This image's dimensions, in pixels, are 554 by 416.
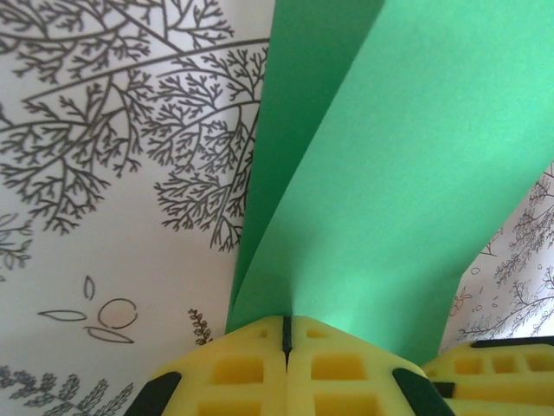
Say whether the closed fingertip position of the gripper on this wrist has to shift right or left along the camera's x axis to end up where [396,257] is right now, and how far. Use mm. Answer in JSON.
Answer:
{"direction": "right", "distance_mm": 35}

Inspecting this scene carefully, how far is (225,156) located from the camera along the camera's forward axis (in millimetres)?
71

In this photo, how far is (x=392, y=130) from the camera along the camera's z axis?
8.9 cm

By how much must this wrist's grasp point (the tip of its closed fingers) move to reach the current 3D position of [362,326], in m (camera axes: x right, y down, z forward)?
(0.025, 0.004, 0.016)

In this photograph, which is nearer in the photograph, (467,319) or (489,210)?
(489,210)

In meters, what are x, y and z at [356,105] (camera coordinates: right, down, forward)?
(0.018, -0.025, 0.082)

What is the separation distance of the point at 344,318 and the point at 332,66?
7.2cm

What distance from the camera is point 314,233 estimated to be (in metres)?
0.087

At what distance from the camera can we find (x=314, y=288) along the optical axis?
0.307 ft

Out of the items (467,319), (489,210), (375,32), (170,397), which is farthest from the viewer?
(467,319)

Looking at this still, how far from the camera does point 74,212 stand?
6.0cm

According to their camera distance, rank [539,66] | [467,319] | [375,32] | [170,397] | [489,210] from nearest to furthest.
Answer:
[170,397], [375,32], [539,66], [489,210], [467,319]

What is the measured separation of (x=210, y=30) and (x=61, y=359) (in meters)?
0.070

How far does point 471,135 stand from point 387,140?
0.035m

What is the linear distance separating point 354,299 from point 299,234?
33 millimetres

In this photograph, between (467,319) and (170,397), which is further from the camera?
(467,319)

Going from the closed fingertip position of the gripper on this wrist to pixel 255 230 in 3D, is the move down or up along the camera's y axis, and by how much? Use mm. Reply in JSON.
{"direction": "up", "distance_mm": 29}

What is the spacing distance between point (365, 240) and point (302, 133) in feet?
0.124

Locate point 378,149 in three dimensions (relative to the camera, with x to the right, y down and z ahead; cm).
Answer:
(2.6, -1.6, 8.9)

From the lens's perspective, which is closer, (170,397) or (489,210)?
(170,397)

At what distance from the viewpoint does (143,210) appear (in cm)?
6.6

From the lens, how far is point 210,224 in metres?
0.074

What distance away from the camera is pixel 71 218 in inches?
2.38

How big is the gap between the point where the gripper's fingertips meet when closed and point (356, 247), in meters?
0.031

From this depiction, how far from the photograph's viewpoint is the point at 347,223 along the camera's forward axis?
91 millimetres

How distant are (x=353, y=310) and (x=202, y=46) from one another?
0.084 m

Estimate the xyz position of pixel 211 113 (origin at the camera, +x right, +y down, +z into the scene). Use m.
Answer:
(-0.014, -0.019, 0.067)
